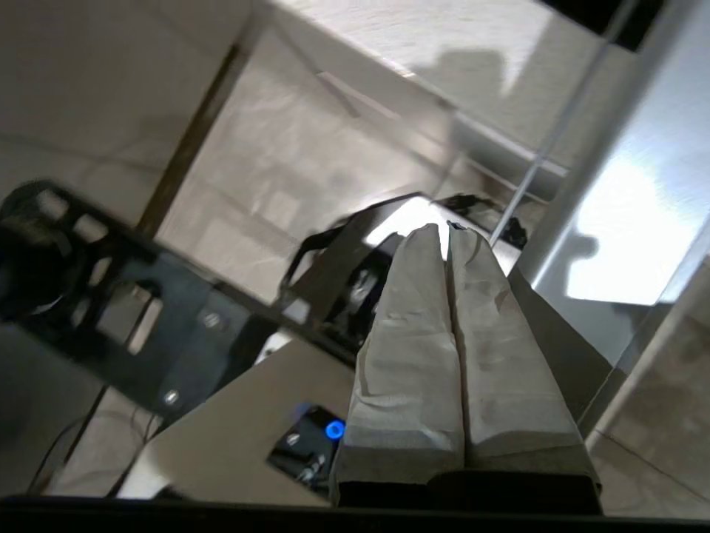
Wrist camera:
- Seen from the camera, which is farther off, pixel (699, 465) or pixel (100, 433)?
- pixel (100, 433)
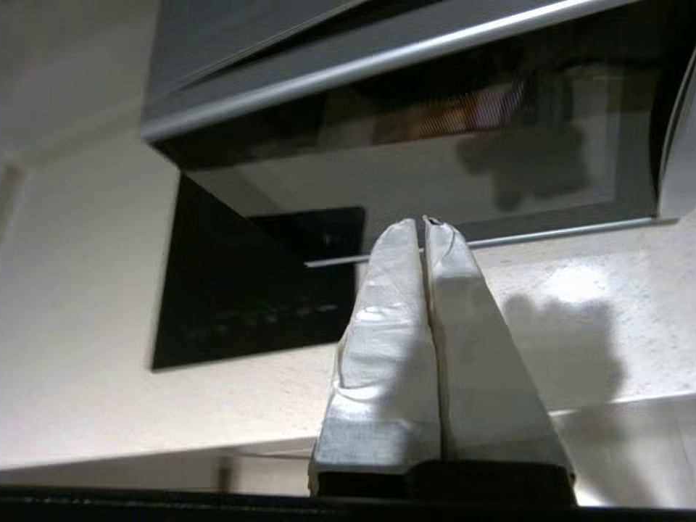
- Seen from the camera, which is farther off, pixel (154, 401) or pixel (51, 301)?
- pixel (51, 301)
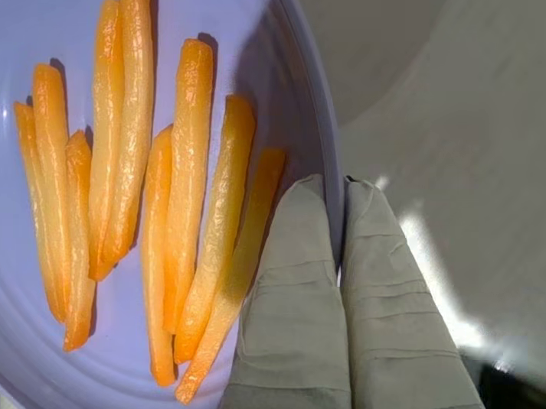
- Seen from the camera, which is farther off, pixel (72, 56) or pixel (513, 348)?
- pixel (513, 348)
